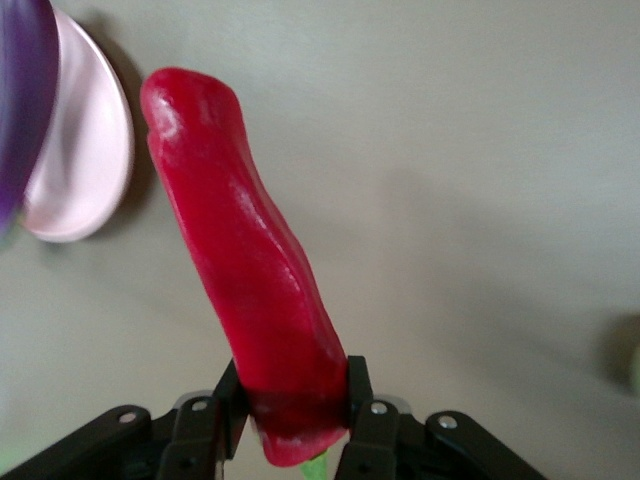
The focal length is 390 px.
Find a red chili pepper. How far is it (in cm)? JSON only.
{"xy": [250, 260], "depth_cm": 11.0}
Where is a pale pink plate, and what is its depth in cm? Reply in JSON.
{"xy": [78, 180], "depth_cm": 35.1}
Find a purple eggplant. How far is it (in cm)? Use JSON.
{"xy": [30, 45], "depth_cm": 28.2}
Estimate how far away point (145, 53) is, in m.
0.312
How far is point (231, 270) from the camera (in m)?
0.111
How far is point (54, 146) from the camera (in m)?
0.349
